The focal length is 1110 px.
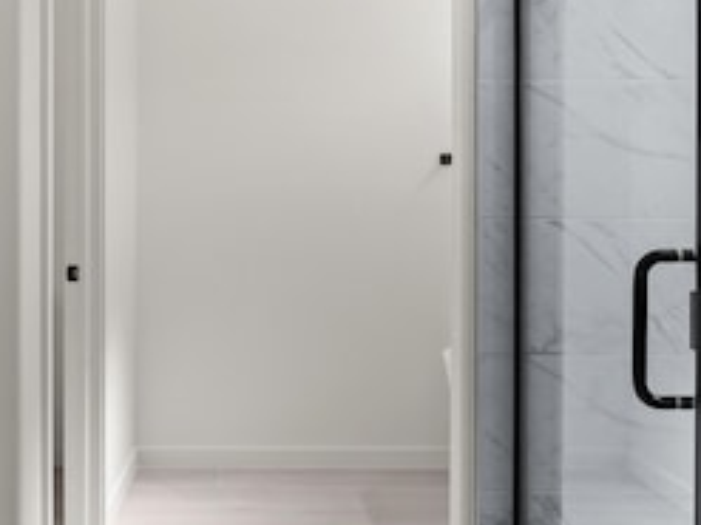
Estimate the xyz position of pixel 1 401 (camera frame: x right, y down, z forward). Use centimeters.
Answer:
(-76, 30, 238)

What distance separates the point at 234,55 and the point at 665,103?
10.7ft

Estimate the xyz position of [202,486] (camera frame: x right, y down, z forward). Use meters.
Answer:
(-0.60, 0.90, 4.51)

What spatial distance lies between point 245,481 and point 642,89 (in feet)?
10.6

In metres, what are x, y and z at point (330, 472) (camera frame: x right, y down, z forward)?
(-0.09, 0.89, 4.79)

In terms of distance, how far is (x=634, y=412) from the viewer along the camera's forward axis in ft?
5.93

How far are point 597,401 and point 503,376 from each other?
1.75ft

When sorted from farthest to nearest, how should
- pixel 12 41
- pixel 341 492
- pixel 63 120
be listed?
pixel 341 492 → pixel 63 120 → pixel 12 41

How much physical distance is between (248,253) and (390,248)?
2.00 feet

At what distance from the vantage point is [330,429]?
4835mm

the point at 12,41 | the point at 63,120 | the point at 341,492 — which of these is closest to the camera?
the point at 12,41

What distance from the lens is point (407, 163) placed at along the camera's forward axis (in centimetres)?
480

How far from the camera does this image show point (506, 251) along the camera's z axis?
8.18 ft

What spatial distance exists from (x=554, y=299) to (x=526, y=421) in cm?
33

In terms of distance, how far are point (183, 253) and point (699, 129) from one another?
3.43 metres

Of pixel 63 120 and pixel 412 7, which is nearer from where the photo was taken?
pixel 63 120

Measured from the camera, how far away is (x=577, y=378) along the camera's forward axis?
2100 millimetres

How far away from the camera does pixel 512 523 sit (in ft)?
8.28

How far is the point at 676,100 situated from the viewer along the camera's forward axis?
162cm

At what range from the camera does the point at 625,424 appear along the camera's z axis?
1.84 meters

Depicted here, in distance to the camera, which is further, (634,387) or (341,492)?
(341,492)

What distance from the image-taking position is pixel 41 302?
103 inches

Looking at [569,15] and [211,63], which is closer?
[569,15]
